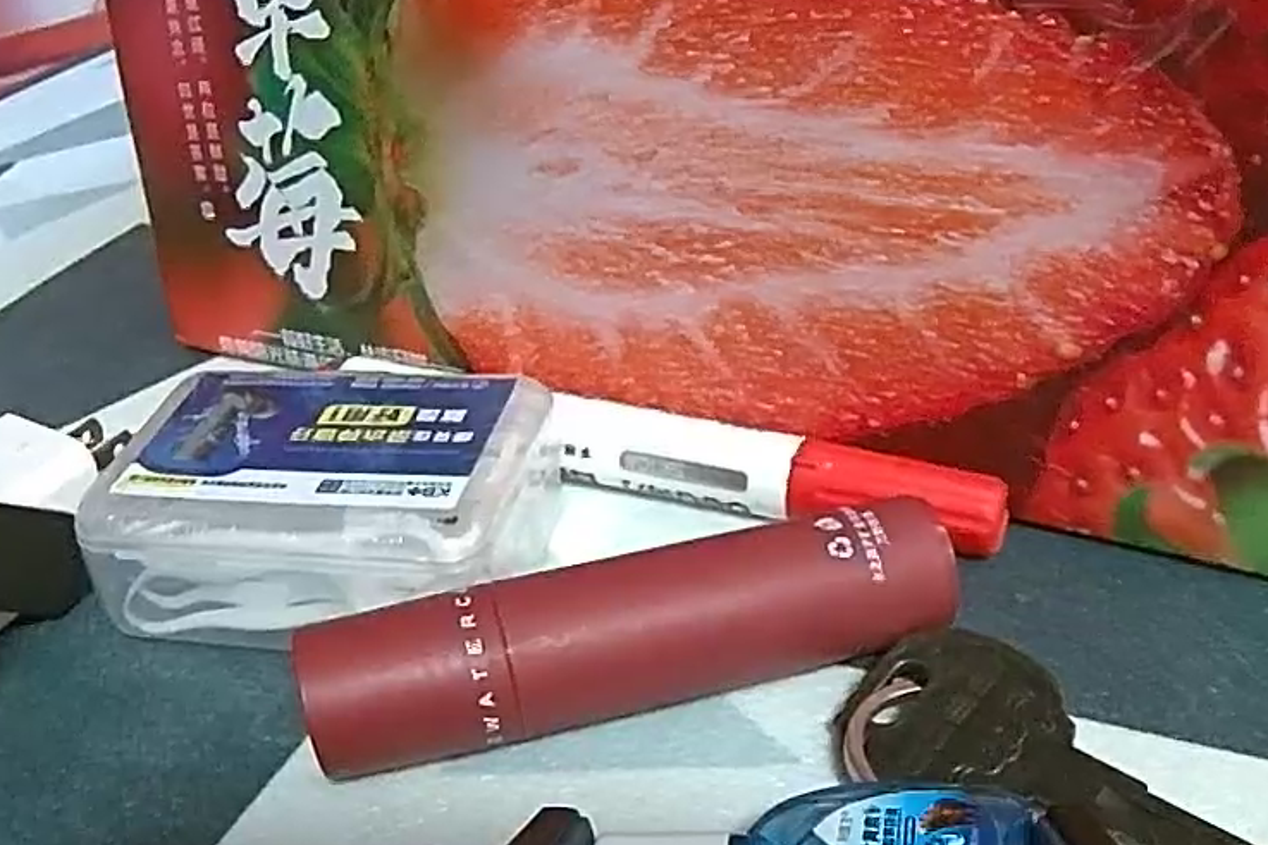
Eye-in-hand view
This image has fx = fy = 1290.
1. Would cropping away the right half of the photo leave the part of the box at column 1163, row 152 in it?
a: no b: yes
a
2. In this photo, which edge of the dark red tube faces toward the key at column 954, row 704: left or right?
a: right b: left
a
3. If a cloth were dragged sideways across the view toward the right, which would be the final one it met, the key at column 954, row 704 or the dark red tube?
a: the key b: the dark red tube
a
4. Tapping the box at column 1163, row 152 on its left edge sends it which way, toward the centre or away from the centre of the image?
a: toward the centre b: away from the centre
b
